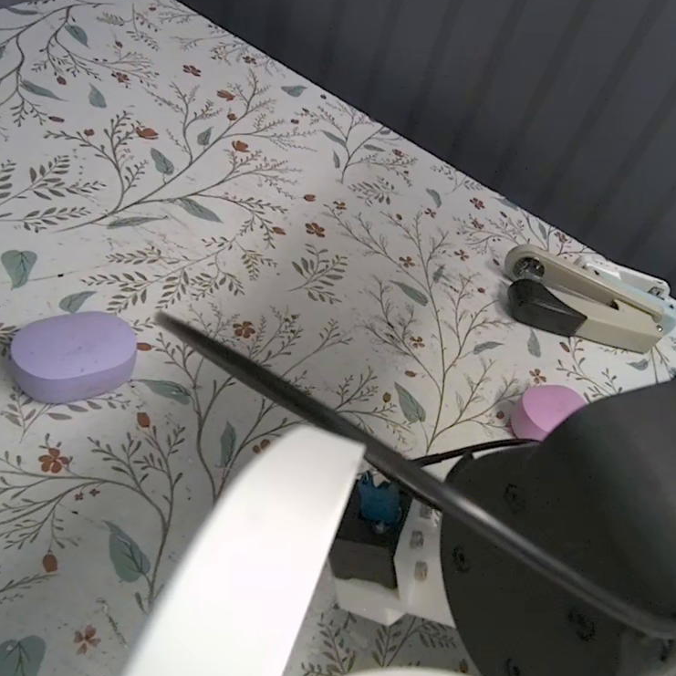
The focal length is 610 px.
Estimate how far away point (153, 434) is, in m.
0.34
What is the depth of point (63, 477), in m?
0.30
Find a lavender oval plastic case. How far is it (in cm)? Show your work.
Location: (70, 352)
Endpoints: (66, 315), (82, 398)
Apparent span = √((82 − 66)² + (398 − 315)²) = 85 px
True span ≈ 4.4 cm
Distance from the camera = focal length × true span ÷ apparent span = 610 × 4.4 ÷ 85 = 31.6 cm
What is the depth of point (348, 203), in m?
0.54
